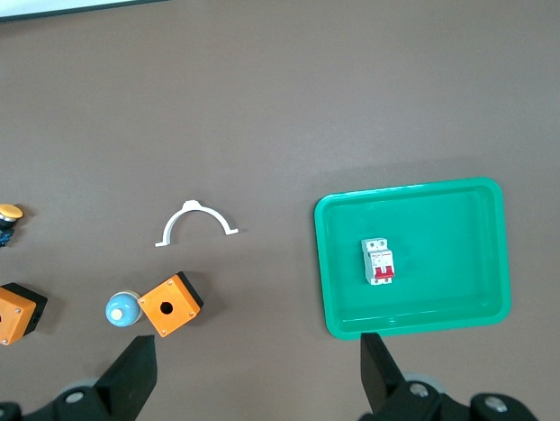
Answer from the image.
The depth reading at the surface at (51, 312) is 65.4 centimetres.
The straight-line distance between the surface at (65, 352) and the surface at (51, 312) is 8.2 centimetres.
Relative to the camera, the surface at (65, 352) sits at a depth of 65.7 centimetres.
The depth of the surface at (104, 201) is 64.3 centimetres.
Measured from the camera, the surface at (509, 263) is 63.3 centimetres away.
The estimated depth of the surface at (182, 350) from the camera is 65.3 centimetres.
